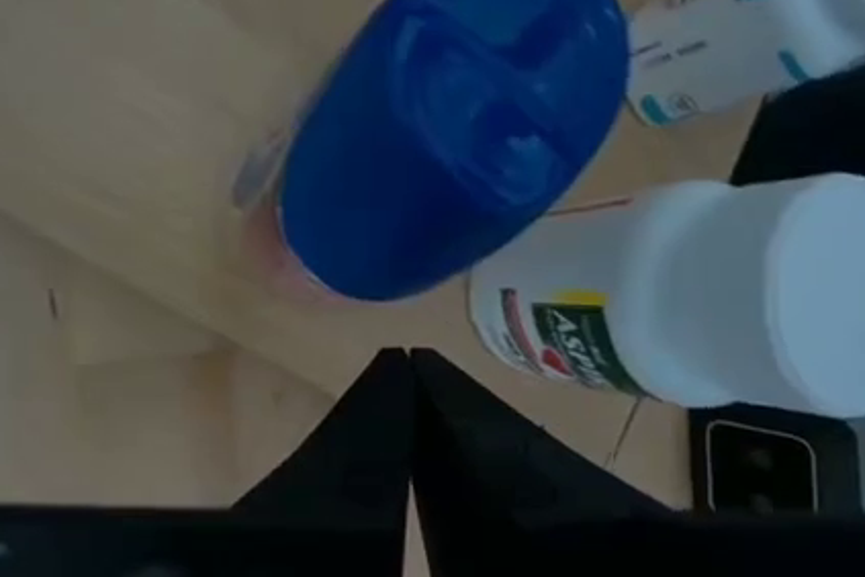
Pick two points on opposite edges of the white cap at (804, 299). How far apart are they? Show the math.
True size ≈ 4.1 cm
Edges: (798, 409), (812, 178)
Size in the image = √((812 - 798)² + (409 - 178)²) = 231 px
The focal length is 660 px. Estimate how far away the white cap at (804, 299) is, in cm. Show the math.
Depth = focal length × true size / size in the image = 660 × 4.1 / 231 = 11.7 cm
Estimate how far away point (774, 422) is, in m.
0.248
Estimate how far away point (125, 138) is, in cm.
16.1
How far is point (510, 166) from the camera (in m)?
0.102
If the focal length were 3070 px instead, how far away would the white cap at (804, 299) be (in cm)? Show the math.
Depth = focal length × true size / size in the image = 3070 × 4.1 / 231 = 54.5 cm
